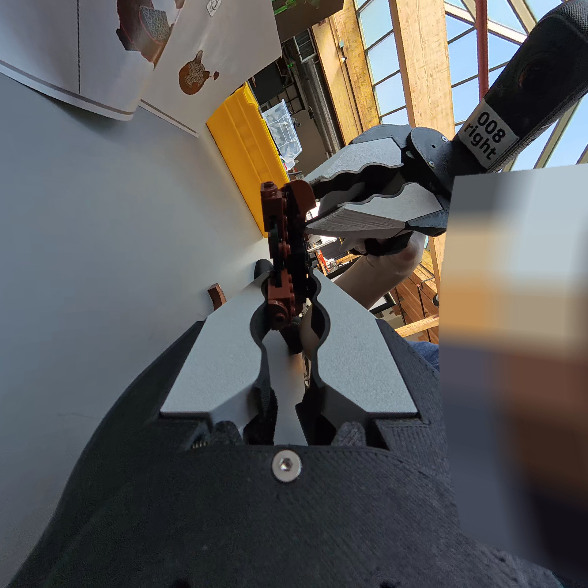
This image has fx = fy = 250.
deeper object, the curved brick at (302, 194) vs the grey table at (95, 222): The grey table
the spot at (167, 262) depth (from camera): 200 mm
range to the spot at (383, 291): 306 mm
